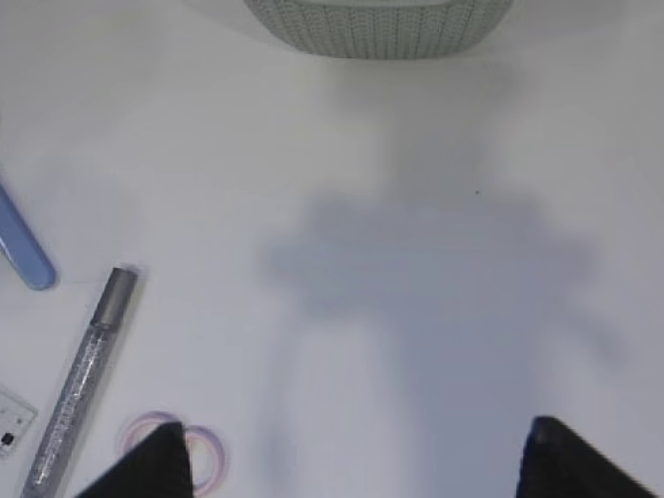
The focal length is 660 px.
Query: how far should the hand go to the side and up or down to be in front of the pink scissors at [217, 454]
In cm, please. Round it. Answer in a sentence.
Result: That's 7 cm to the left and 14 cm down.
Query: How far apart sideways are the gripper tips and the silver glue pen at [77, 393], and in what direction in cm? Round it. Tell me briefly.
Result: 14 cm to the left.
Query: How much more must the gripper move forward for its fingers to be level with the pink scissors at [217, 454] in cm? Round it. Tell me briefly.
Result: Around 18 cm forward.
Query: Does the TCP fall short of the silver glue pen at [77, 393] after 10 cm along its heading?
Result: Yes
